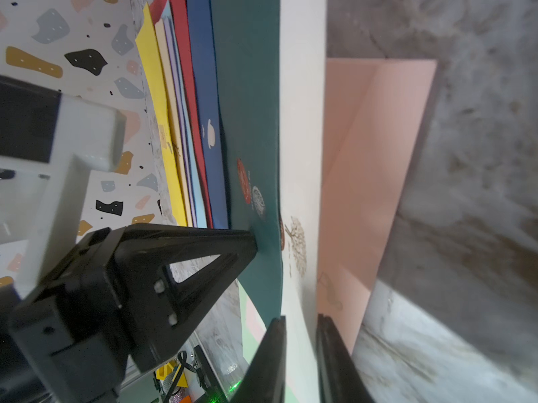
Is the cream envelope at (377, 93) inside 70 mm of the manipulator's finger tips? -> Nope.
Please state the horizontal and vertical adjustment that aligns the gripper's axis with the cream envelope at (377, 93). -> 27 mm to the right, then 84 mm up.
